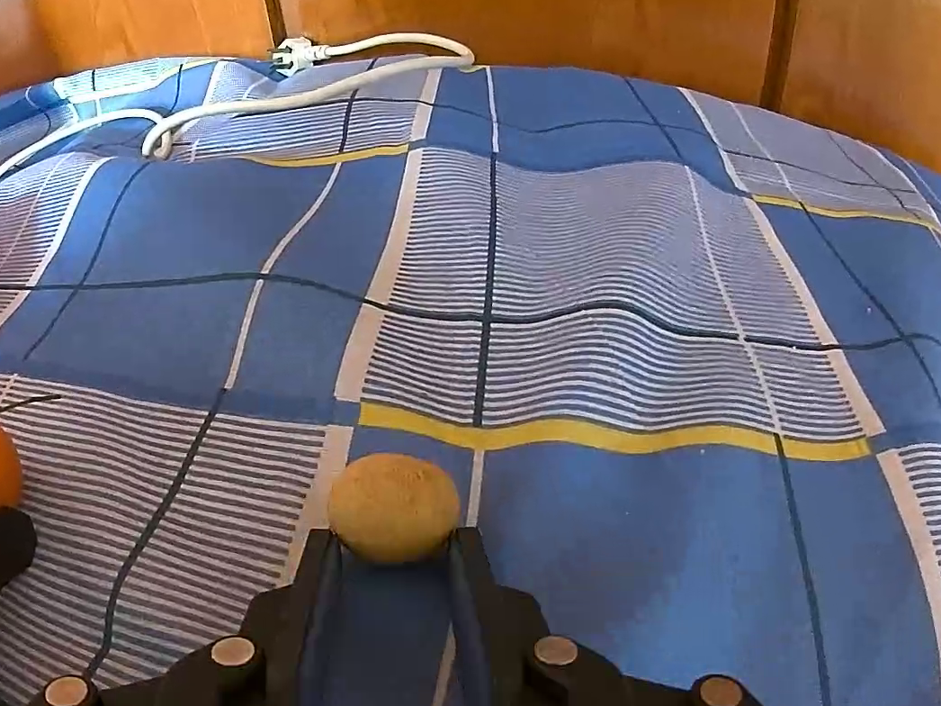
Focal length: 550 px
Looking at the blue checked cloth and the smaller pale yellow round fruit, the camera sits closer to the smaller pale yellow round fruit.
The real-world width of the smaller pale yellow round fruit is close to 2.9 cm.
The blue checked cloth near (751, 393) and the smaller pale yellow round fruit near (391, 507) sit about 11.5 cm from each other.
